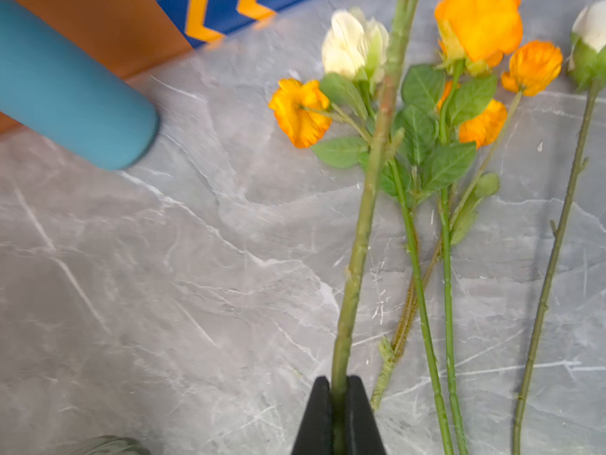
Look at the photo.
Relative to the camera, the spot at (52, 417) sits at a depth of 32 cm.
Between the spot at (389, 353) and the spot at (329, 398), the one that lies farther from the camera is the spot at (389, 353).
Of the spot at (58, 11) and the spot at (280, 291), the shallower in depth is the spot at (280, 291).
